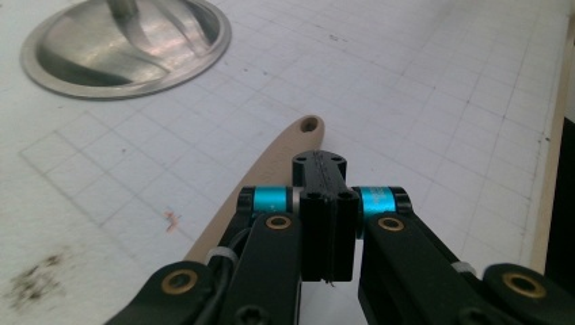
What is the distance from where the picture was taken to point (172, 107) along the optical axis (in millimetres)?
183

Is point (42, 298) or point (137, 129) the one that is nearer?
point (42, 298)

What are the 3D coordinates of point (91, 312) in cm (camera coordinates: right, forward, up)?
(-7.6, 11.4, -5.8)

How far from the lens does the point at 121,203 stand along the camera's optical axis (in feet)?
0.466

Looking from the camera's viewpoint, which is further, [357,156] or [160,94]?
[160,94]

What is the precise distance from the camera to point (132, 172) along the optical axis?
15.3 centimetres

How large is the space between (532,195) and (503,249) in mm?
43

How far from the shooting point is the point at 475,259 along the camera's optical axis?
0.134 metres

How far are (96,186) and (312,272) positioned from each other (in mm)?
126

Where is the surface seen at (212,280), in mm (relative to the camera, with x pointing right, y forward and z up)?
(-13, 52, -21)

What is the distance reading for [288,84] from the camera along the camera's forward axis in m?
0.201

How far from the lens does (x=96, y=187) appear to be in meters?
0.147

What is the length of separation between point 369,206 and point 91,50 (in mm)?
225

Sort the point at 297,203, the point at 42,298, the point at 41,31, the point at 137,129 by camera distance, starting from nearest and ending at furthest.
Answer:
the point at 297,203, the point at 42,298, the point at 137,129, the point at 41,31

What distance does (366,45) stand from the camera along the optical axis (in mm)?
236

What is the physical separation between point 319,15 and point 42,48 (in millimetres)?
215

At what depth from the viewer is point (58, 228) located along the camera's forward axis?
133mm
